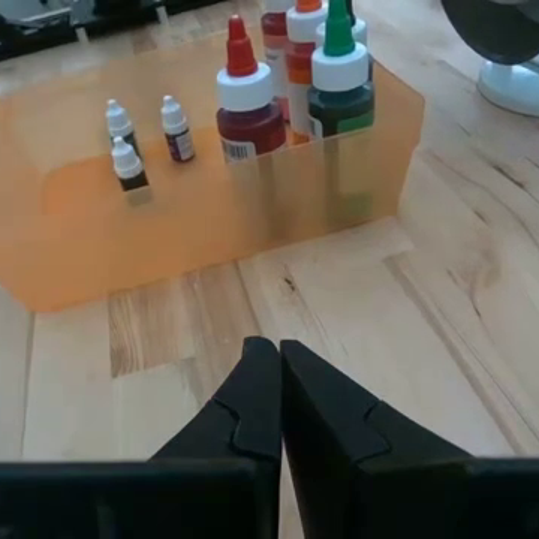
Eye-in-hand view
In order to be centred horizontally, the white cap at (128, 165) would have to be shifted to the right.
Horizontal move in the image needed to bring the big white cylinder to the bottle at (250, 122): left.
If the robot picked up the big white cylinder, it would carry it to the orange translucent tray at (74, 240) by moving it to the left in the frame.
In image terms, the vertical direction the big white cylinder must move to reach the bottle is down.
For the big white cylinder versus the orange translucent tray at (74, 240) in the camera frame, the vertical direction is up.
